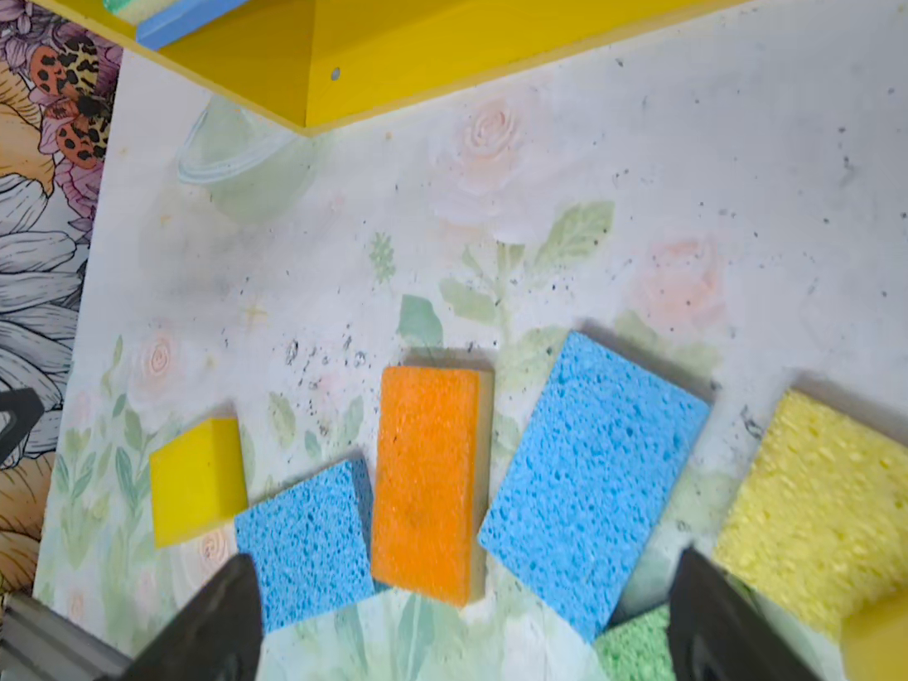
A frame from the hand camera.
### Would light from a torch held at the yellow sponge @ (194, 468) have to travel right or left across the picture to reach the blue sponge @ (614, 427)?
right

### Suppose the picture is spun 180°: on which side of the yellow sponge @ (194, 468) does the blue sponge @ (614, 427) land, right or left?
left

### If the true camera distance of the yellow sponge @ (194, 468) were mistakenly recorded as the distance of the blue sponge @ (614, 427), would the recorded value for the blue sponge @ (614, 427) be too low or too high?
too high

